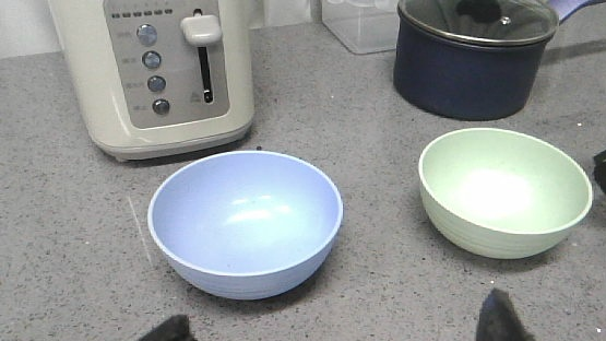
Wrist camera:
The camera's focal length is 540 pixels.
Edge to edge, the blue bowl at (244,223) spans 0.128 metres.
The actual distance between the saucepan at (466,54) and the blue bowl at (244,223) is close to 0.282 metres.
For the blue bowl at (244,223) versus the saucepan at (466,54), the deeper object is the saucepan.
